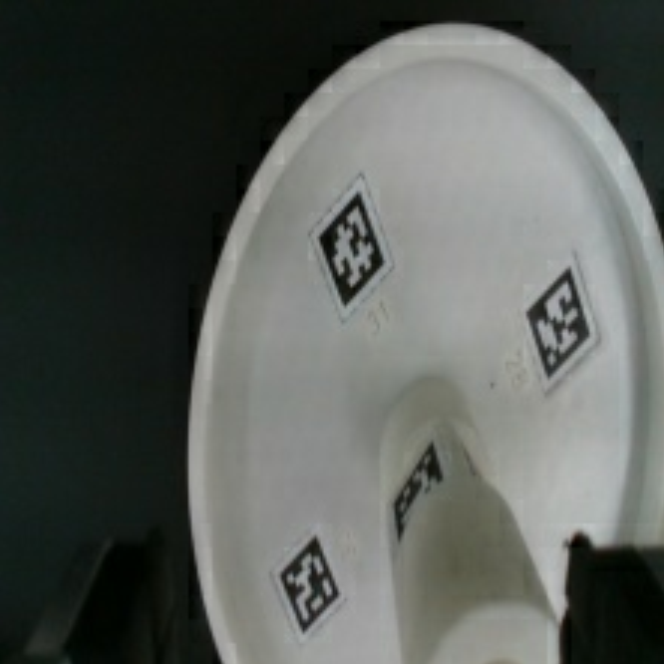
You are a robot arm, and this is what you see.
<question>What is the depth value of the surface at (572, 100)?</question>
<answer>183 mm</answer>
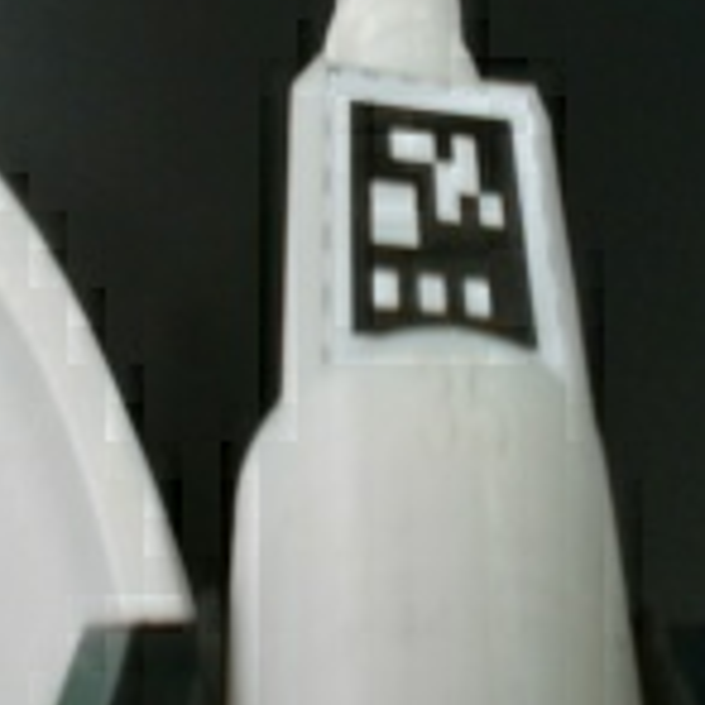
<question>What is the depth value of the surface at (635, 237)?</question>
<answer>125 mm</answer>
